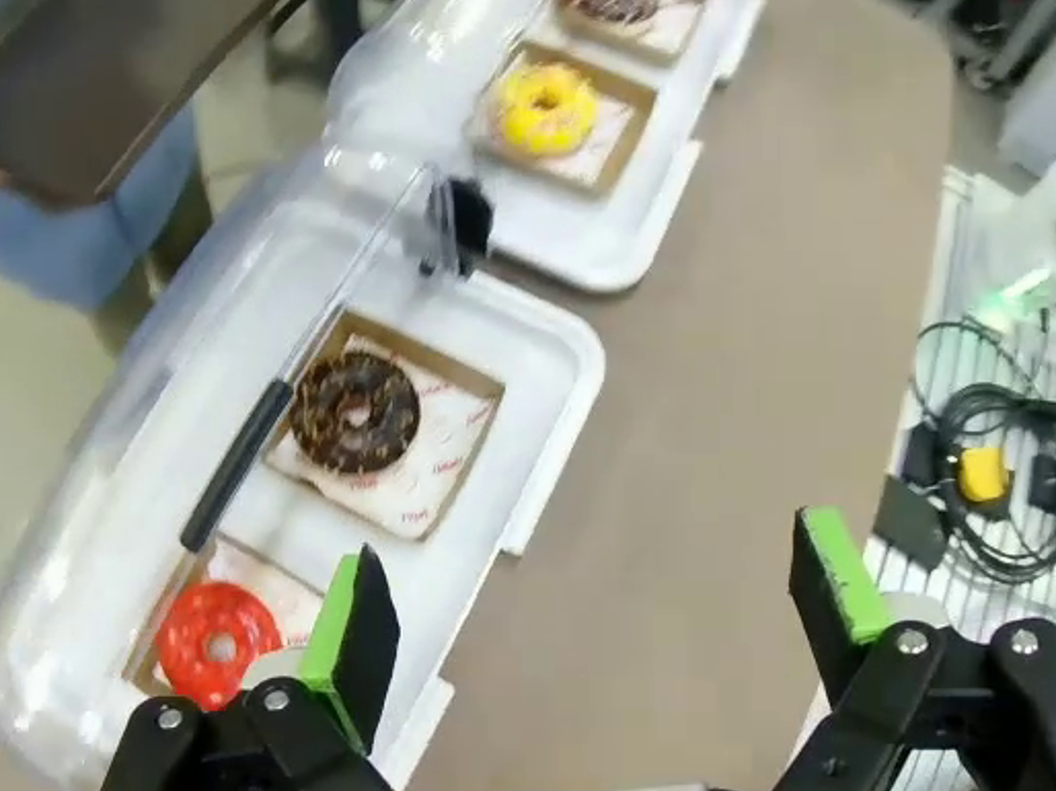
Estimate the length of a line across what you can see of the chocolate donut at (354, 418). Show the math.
Real size ≈ 8.8 cm
Opposite edges: (336, 472), (374, 357)
Apparent size = sqrt((374 - 336)^2 + (472 - 357)^2) = 121 px
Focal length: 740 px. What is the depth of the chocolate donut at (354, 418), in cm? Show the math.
Distance = focal length * real size / apparent size = 740 * 8.8 / 121 = 53.8 cm
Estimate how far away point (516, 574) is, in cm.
50.5
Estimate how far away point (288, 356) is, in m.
0.54
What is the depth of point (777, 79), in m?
0.73
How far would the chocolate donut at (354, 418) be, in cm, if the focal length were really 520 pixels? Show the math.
Distance = focal length * real size / apparent size = 520 * 8.8 / 121 = 37.8 cm
